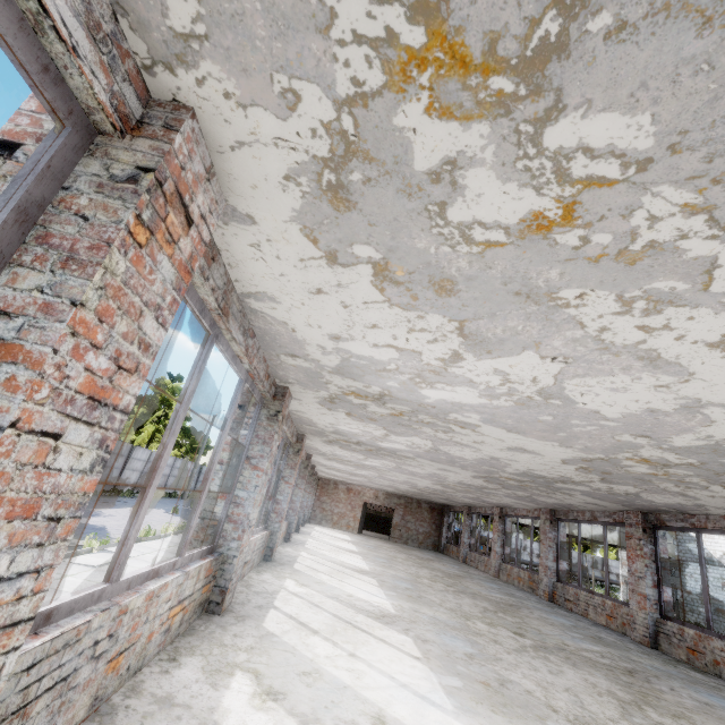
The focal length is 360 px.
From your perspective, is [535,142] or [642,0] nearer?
[642,0]

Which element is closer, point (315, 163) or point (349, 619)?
point (315, 163)

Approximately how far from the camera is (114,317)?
1514mm

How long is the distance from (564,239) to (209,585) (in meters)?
5.34

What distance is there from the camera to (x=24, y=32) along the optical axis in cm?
122

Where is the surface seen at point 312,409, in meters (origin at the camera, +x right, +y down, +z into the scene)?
(-0.98, 0.91, 7.05)

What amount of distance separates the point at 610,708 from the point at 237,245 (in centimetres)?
691

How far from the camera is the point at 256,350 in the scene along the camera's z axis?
171 inches

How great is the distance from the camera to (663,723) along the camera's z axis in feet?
14.8

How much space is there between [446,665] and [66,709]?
4365 mm

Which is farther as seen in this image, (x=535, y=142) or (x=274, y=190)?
(x=274, y=190)

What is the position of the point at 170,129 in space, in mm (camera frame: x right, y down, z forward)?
(-874, -1060, 1650)

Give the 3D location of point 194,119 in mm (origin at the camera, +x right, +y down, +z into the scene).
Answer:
(-809, -1168, 1743)

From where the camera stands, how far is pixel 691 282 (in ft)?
6.79

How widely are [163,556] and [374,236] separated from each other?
1420cm

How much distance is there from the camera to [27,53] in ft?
4.09

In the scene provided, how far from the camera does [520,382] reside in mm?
3828

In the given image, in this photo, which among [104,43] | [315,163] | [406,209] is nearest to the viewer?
[104,43]

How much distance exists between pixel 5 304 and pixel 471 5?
1888 mm

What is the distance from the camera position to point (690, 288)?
211 centimetres

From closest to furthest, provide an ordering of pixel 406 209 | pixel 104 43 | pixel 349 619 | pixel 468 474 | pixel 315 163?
pixel 104 43
pixel 315 163
pixel 406 209
pixel 349 619
pixel 468 474

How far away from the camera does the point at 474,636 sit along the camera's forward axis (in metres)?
6.49

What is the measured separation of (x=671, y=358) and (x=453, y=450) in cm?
535
